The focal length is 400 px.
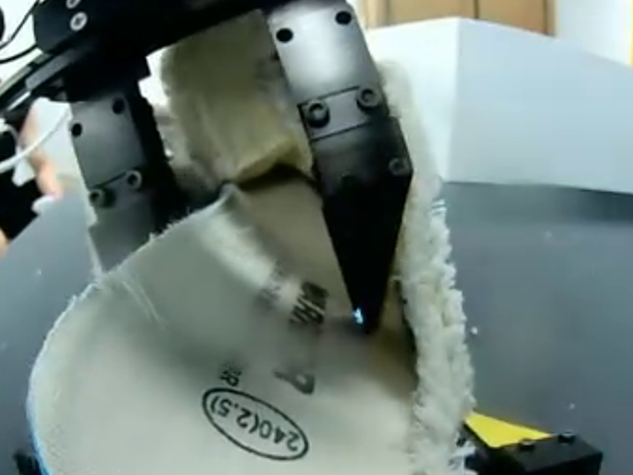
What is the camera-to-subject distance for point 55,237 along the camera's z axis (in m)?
0.25

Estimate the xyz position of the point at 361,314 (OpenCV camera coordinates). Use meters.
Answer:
(0.011, 0.019, 0.095)

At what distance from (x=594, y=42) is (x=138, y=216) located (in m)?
1.97

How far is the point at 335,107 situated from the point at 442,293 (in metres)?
0.05

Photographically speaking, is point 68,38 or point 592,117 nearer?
point 68,38

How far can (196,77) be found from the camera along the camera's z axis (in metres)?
0.11

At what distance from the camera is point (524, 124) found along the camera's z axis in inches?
12.35

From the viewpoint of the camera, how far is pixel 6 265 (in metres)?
0.22

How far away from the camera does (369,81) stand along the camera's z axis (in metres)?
0.09

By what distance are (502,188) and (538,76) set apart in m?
0.11

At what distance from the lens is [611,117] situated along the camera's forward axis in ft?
1.01

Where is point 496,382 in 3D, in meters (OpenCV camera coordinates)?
(0.068, 0.053, 0.131)

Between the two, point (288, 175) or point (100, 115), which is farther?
point (288, 175)

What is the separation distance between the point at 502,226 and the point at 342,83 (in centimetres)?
20.8

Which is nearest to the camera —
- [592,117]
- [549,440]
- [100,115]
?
[549,440]

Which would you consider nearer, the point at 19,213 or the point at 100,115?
the point at 100,115

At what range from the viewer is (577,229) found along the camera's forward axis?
9.93 inches

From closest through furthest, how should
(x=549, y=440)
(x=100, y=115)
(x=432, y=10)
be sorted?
(x=549, y=440)
(x=100, y=115)
(x=432, y=10)

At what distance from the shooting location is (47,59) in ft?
0.28

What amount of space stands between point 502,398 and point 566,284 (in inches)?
4.04

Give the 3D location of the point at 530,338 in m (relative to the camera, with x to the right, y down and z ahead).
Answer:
(0.094, 0.042, 0.152)

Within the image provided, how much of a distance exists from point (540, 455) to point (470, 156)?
11.83 inches

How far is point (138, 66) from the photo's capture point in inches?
3.84
